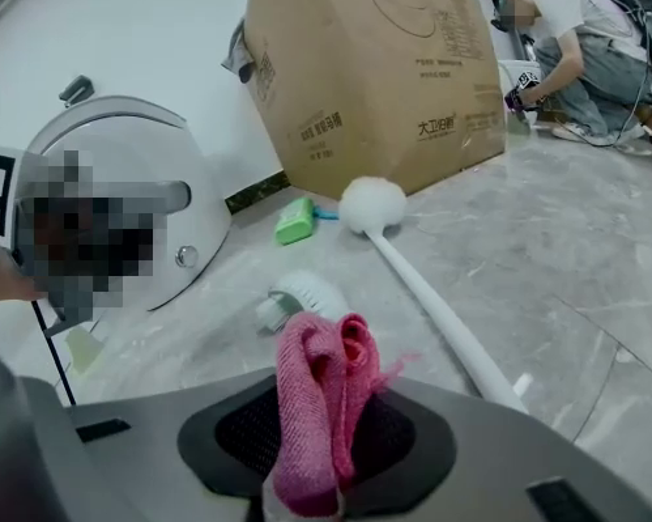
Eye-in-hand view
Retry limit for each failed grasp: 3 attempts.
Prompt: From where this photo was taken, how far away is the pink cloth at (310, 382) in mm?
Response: 71 mm

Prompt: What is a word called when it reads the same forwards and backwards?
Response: A word that reads the same in both directions is called a palindrome.

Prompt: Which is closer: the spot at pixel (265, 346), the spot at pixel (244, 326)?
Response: the spot at pixel (265, 346)

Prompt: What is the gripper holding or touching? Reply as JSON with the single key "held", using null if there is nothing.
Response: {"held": "pink cloth"}

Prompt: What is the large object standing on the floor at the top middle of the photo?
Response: It is a large cardboard box with printed writing on it.

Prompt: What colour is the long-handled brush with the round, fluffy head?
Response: White

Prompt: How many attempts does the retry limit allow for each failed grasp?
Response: 3 attempts

